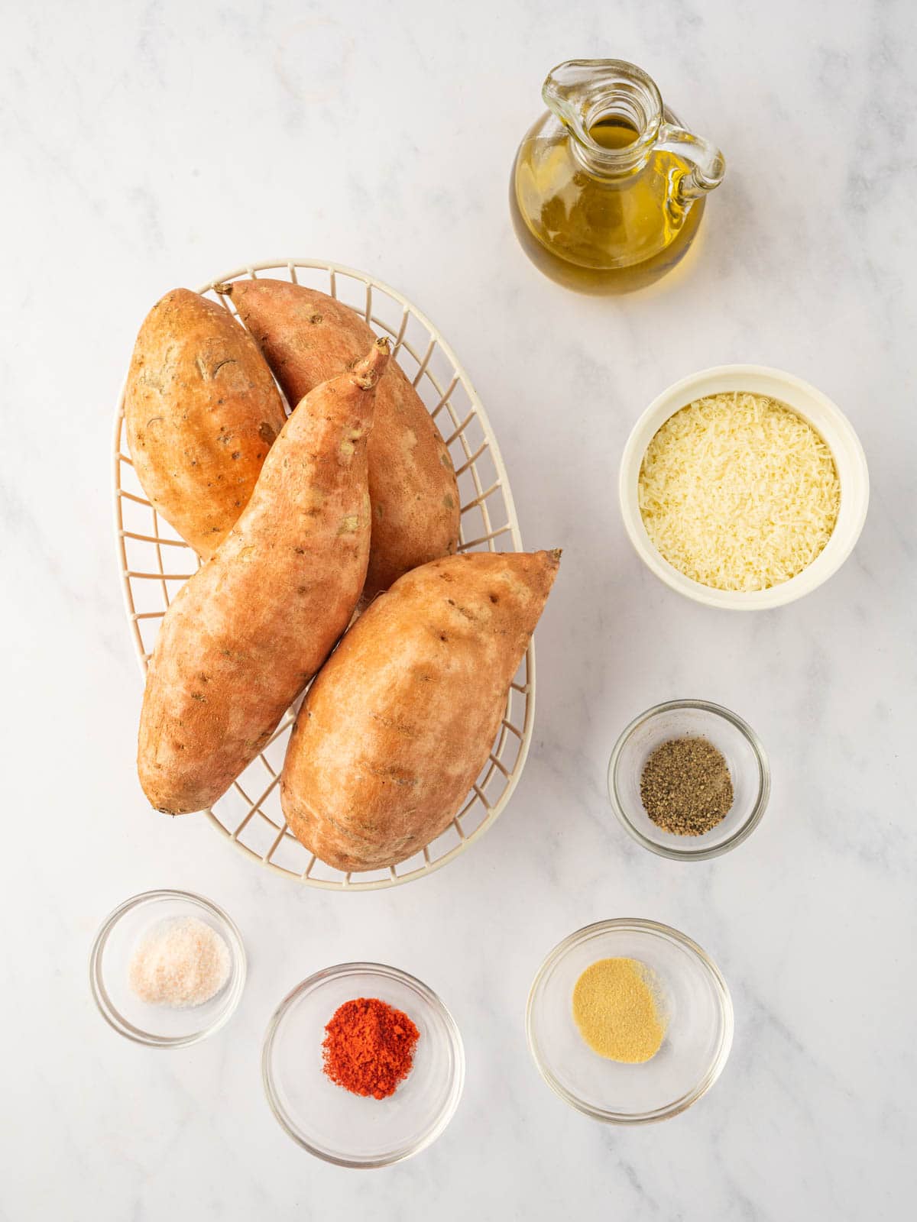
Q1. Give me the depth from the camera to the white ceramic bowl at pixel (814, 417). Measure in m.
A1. About 0.545 m from the camera.

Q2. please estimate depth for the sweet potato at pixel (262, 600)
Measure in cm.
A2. 47.5 cm.

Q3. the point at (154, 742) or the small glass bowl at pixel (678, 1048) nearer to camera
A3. The point at (154, 742), it seems.

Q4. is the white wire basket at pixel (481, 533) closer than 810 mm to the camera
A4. yes

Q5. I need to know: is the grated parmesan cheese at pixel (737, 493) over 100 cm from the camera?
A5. no

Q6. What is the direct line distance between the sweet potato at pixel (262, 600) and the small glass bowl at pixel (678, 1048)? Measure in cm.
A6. Around 27.2 cm.

